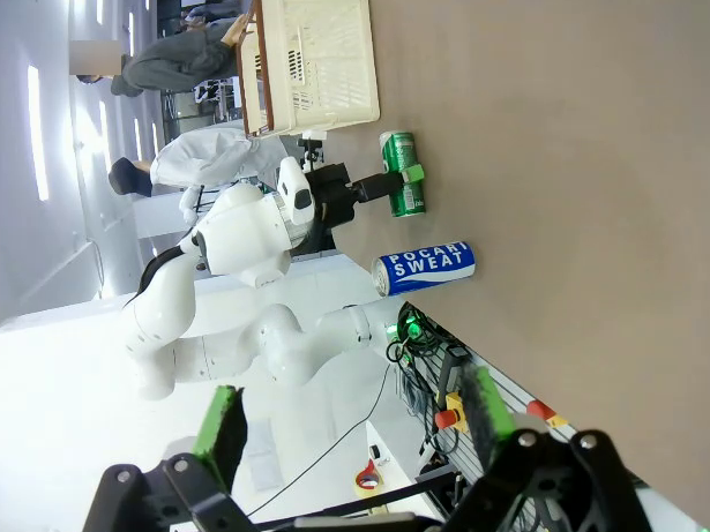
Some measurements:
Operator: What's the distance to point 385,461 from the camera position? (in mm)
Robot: The camera is 1182 mm from point 385,461.
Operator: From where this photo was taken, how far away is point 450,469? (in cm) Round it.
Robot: Its depth is about 100 cm.
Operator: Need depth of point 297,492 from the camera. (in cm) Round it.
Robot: Close to 224 cm.
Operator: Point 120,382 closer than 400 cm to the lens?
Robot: yes
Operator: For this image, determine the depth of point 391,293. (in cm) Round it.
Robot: Its depth is about 51 cm.
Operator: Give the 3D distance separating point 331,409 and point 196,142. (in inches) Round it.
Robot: Best guess: 63 in.
